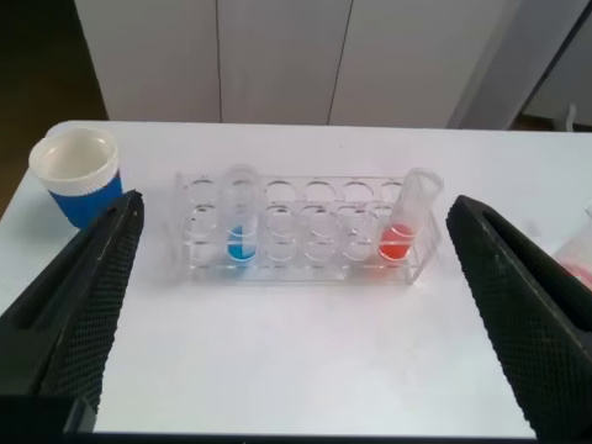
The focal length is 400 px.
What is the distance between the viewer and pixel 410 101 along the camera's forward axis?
1235 millimetres

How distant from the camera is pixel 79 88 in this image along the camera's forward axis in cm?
179.7

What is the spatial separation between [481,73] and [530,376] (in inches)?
46.67

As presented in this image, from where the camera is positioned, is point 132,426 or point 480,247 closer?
point 480,247

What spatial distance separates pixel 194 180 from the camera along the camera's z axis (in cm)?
36.6

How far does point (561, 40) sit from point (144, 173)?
4.083ft

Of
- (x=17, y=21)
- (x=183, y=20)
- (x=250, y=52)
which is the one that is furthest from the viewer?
(x=17, y=21)

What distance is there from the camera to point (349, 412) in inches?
12.85

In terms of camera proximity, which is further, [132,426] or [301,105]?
[301,105]

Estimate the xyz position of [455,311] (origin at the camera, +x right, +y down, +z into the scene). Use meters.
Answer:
(0.151, 0.085, 0.397)

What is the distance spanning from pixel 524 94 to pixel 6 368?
152.2 centimetres

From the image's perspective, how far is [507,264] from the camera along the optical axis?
0.315 feet

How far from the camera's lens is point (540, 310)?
0.085m

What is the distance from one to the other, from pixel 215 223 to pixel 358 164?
0.235m

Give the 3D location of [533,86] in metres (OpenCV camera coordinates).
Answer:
(0.722, -0.414, 1.284)

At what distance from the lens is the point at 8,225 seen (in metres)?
0.398

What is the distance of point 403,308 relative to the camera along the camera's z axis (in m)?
0.392

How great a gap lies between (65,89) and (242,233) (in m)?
1.880

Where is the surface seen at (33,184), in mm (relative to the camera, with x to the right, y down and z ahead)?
(-307, -44, 437)

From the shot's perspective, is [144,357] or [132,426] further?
[144,357]

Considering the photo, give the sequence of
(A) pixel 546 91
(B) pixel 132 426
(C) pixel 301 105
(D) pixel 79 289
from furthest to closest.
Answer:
1. (A) pixel 546 91
2. (C) pixel 301 105
3. (B) pixel 132 426
4. (D) pixel 79 289

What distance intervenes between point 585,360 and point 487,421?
31.4 cm

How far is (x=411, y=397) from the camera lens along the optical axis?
340mm
